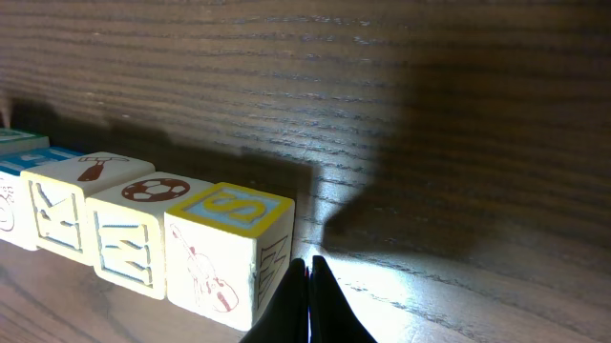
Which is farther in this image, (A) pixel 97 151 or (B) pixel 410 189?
(A) pixel 97 151

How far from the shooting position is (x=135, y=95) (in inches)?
4.57

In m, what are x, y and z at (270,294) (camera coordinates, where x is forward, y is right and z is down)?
(0.092, -0.010, 0.037)

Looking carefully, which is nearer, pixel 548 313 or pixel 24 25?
pixel 548 313

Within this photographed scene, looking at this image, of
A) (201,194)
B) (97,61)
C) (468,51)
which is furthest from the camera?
(97,61)

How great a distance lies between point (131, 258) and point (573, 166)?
12.4 centimetres

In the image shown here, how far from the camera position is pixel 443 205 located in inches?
3.48

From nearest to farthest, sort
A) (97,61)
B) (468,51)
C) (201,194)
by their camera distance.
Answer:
(468,51) < (201,194) < (97,61)

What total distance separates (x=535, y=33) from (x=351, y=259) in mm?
79

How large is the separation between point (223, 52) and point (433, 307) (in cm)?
10.5

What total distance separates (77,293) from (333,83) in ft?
0.581

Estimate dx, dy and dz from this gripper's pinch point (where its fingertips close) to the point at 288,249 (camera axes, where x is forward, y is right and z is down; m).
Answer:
(0.008, -0.004, -0.009)

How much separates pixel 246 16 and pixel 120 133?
0.071m

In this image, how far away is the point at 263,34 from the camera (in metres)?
0.093

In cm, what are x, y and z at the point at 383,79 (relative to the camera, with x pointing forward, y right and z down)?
(8.5, 2.2, -2.5)

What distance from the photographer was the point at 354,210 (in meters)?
0.098

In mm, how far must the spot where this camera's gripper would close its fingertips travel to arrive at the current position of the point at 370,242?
25

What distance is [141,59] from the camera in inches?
4.36

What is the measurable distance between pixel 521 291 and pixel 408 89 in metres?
0.066

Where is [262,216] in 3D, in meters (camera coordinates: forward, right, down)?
(0.088, -0.012, 0.013)

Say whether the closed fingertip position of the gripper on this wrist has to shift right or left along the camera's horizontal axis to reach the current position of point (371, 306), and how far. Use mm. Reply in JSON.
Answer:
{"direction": "right", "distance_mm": 24}

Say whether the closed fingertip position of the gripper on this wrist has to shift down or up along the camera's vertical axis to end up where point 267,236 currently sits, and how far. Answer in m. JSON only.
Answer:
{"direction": "up", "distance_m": 0.017}

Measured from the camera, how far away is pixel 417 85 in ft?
0.271

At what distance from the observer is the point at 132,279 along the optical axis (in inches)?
3.81

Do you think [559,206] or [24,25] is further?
[24,25]

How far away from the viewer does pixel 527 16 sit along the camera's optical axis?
7.1cm

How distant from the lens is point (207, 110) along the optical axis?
107mm
